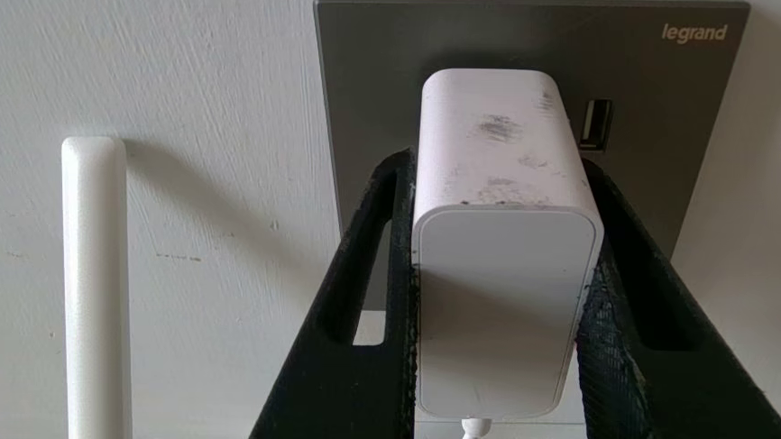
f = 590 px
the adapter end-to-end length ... 7.3 centimeters
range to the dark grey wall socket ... 12.2 centimeters
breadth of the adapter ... 3.1 centimeters
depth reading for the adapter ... 9.4 centimeters
